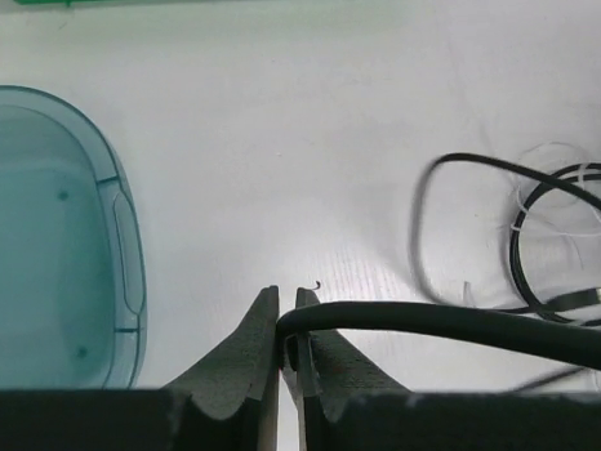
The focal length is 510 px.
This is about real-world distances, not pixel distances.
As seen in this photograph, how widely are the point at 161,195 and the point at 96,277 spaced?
0.280ft

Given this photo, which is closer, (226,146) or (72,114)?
(72,114)

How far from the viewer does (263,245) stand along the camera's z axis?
422mm

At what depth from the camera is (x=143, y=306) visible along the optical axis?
1.106ft

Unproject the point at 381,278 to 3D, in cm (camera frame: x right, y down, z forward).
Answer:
(6.8, 4.5, 42.6)

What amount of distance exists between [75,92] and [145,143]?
2.91 inches

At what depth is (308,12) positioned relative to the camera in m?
0.454

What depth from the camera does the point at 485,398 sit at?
0.110ft

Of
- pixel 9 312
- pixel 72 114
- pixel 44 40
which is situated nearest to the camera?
pixel 72 114

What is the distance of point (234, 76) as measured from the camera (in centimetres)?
43.9

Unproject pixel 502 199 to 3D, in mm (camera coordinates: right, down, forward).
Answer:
(177, -23, 445)

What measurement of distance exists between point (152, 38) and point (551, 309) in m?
0.414

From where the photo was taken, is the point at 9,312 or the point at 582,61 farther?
the point at 582,61

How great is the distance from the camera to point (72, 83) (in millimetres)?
426

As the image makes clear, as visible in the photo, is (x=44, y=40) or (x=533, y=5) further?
(x=533, y=5)

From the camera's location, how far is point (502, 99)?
45.8 centimetres

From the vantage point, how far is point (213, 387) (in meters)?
0.076

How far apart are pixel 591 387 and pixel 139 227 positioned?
407mm

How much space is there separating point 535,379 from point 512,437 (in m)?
0.453

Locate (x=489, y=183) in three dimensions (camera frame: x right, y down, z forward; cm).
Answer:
(16.6, -3.7, 44.6)

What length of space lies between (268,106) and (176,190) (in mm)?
107

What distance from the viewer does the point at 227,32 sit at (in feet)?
1.458

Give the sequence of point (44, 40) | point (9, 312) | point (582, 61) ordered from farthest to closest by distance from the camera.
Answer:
point (582, 61)
point (44, 40)
point (9, 312)
